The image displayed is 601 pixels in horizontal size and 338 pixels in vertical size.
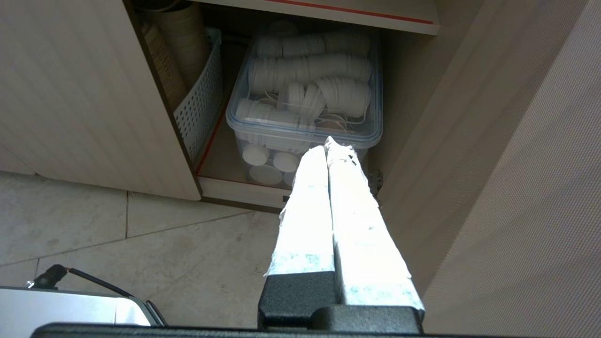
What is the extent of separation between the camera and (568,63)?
0.711 ft

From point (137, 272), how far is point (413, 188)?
63.5cm

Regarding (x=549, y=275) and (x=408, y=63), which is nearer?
(x=549, y=275)

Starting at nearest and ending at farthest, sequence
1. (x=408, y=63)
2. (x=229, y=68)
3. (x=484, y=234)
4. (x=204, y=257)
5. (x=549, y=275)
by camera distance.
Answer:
1. (x=549, y=275)
2. (x=484, y=234)
3. (x=408, y=63)
4. (x=204, y=257)
5. (x=229, y=68)

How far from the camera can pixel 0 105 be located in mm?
541

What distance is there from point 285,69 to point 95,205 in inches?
23.80

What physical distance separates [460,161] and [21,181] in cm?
104.3

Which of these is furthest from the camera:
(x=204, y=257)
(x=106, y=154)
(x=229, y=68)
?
(x=229, y=68)

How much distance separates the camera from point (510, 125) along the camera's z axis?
26.9 cm

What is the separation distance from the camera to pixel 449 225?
0.360 m

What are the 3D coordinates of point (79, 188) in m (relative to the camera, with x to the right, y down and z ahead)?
(-0.599, 0.046, 0.806)

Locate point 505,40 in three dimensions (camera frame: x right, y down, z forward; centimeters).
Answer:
(19.4, -12.4, 28.0)

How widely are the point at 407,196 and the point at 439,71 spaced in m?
0.194

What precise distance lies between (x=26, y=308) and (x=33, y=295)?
17 mm

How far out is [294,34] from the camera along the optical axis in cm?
75.4

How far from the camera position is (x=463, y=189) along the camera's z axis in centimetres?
33.6

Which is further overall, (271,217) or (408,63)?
(271,217)

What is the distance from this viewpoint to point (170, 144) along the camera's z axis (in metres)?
0.574

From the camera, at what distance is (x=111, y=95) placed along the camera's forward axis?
48.1 cm

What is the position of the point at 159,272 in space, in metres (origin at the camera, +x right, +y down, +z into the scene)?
(-0.331, 0.236, 0.699)

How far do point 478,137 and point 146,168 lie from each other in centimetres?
63.0

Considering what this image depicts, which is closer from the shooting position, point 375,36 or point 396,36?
point 396,36

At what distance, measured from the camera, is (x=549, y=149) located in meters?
0.229
